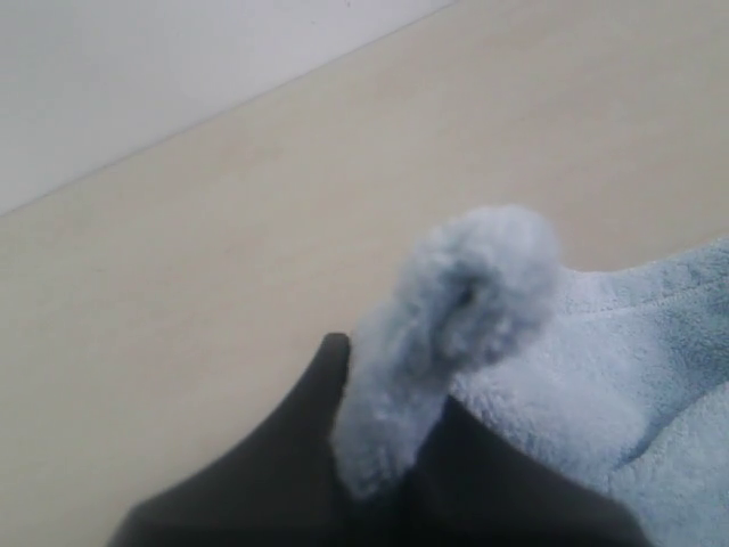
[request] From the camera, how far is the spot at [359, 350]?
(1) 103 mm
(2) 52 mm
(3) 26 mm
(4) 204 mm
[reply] 1
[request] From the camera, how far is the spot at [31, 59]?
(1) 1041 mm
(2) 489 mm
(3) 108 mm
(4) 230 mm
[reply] 2
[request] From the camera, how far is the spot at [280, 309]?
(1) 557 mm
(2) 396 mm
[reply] 2
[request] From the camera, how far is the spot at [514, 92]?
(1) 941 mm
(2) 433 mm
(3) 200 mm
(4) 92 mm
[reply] 2
